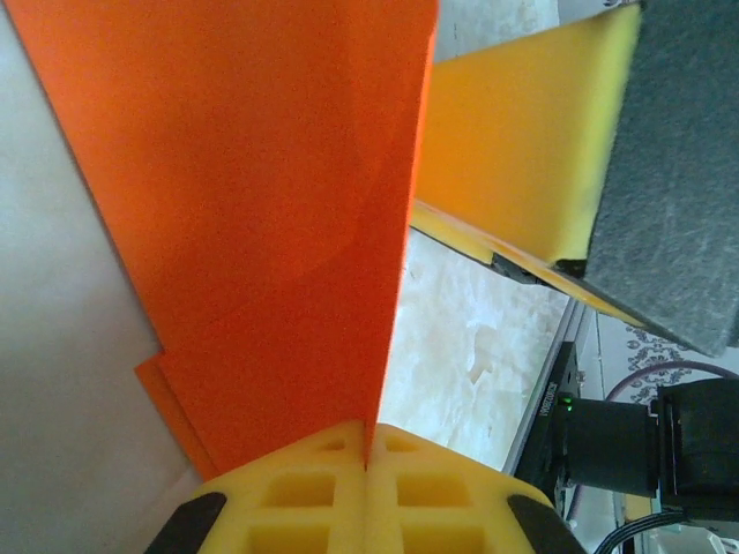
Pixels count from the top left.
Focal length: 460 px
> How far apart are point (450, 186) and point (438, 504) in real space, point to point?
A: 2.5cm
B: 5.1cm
B
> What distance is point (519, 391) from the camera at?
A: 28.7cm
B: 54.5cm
A
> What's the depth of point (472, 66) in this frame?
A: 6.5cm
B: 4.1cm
A
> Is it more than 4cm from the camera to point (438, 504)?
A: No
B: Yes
B
